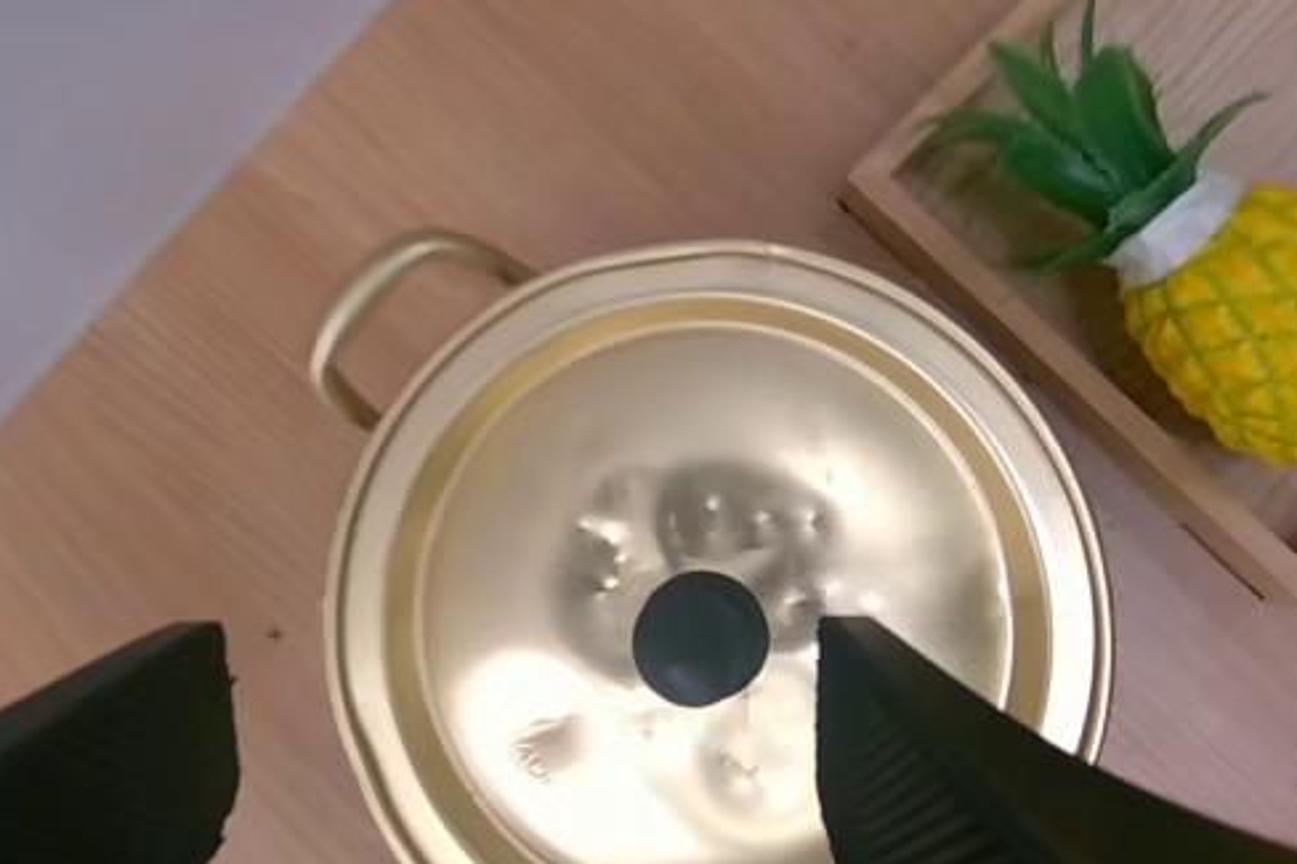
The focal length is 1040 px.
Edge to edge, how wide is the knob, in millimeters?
approx. 24 mm
